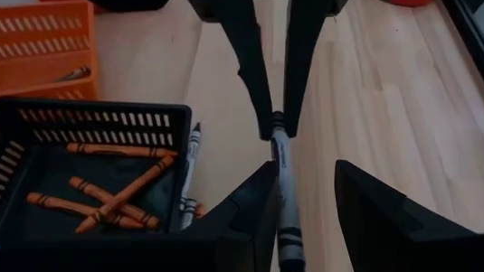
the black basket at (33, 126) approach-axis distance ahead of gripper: 13 centimetres
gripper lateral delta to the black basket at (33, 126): 21 centimetres to the left
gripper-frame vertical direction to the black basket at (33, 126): down
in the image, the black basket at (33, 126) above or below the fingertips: above
